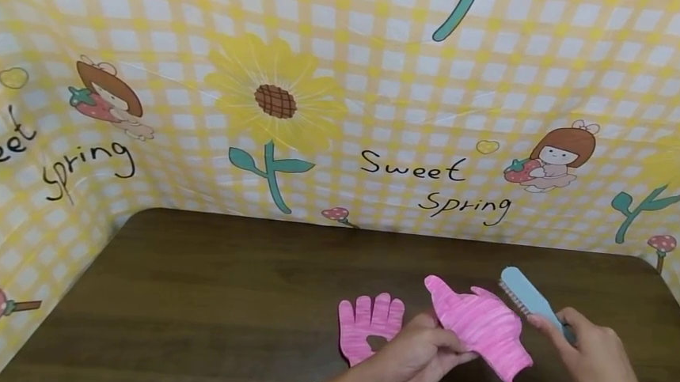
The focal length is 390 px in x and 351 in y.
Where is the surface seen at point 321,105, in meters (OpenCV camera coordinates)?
(-0.024, -0.123, 0.500)

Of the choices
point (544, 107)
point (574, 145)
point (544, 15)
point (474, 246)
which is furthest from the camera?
point (474, 246)

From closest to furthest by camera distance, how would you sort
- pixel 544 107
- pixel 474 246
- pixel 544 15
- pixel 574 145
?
pixel 544 15 → pixel 544 107 → pixel 574 145 → pixel 474 246

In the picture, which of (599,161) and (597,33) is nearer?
(597,33)

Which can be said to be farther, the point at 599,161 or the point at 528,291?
the point at 599,161

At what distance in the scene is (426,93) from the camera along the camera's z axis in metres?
0.449

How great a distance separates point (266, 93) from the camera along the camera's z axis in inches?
20.12

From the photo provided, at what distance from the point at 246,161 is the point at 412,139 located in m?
0.269

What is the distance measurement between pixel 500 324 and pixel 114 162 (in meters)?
0.644

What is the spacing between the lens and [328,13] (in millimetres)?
395

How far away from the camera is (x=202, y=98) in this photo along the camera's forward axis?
1.788 ft

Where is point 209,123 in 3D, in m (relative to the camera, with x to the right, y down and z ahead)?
(-0.181, -0.106, 0.573)

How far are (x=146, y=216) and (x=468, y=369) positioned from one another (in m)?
0.627

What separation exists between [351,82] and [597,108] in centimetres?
32.3

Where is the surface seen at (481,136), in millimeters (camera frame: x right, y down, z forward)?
(191, -81, 495)

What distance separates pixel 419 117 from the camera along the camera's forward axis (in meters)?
0.480

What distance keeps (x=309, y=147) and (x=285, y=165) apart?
7.5 centimetres

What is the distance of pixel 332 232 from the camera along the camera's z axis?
0.753 metres

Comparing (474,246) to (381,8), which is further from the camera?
(474,246)

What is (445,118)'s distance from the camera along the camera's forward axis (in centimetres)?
47.8

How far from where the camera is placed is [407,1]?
0.366 meters

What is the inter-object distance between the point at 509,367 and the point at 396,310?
0.714 ft

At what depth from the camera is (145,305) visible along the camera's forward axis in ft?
2.062
